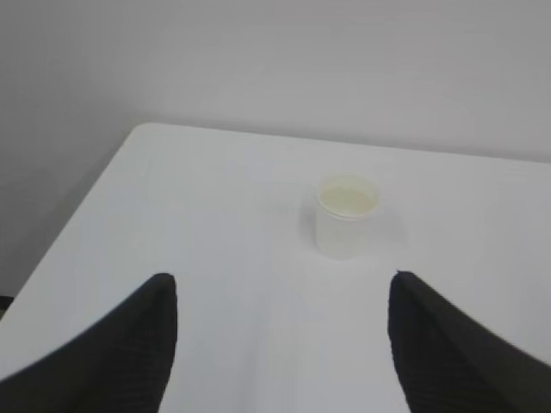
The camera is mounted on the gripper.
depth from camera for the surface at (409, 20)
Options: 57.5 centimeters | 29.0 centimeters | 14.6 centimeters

57.5 centimeters

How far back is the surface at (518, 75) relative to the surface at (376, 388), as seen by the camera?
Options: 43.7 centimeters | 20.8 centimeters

20.8 centimeters

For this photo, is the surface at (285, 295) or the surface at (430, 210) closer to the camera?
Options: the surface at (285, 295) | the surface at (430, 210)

the surface at (285, 295)

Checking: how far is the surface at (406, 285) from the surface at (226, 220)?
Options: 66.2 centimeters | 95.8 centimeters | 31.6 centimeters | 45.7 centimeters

45.7 centimeters

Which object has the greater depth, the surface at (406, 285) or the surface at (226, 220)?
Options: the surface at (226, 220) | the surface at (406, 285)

the surface at (226, 220)

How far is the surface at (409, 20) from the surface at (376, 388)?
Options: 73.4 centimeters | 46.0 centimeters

46.0 centimeters

